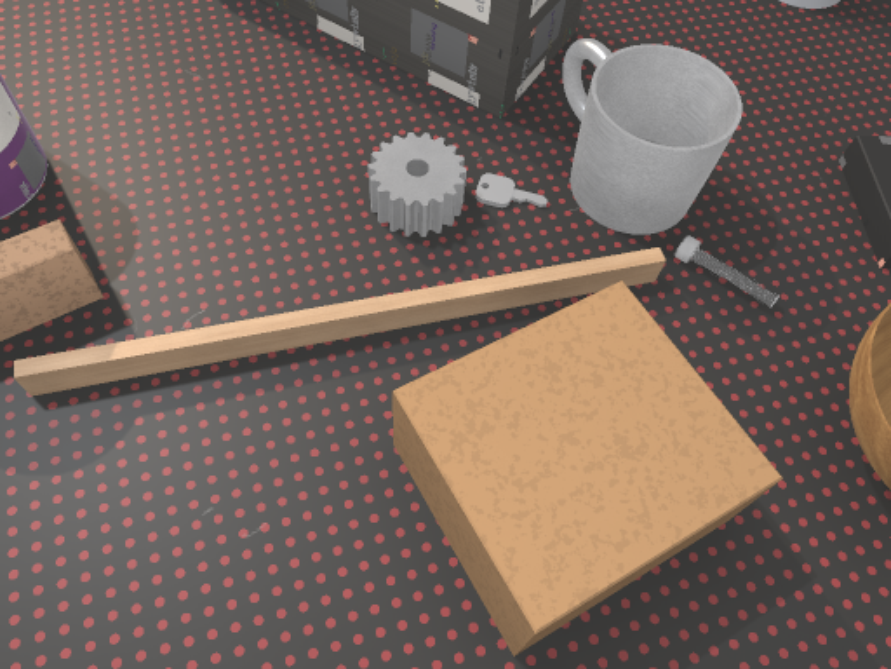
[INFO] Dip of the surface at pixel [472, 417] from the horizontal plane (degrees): 0
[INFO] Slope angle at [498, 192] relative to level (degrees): 1
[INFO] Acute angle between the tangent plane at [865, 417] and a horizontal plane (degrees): 80
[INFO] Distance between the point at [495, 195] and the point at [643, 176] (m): 0.078
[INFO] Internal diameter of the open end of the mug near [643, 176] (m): 0.066
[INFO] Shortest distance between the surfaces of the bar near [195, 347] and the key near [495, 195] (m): 0.048
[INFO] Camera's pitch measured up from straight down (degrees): 31
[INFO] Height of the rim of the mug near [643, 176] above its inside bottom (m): 0.056
